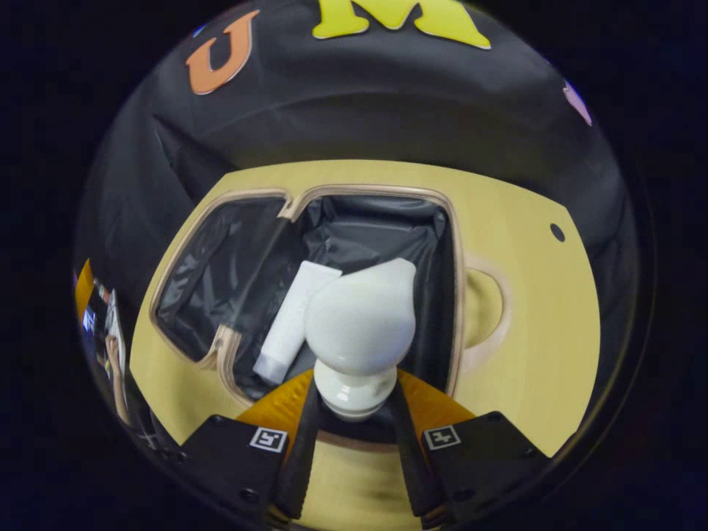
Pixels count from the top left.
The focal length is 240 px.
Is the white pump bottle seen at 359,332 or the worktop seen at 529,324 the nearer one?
white pump bottle
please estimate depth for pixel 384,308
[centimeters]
8.1
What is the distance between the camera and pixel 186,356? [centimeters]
28.1
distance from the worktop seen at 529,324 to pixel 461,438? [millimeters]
298
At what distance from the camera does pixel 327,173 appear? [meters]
0.525
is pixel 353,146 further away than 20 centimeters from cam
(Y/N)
Y.
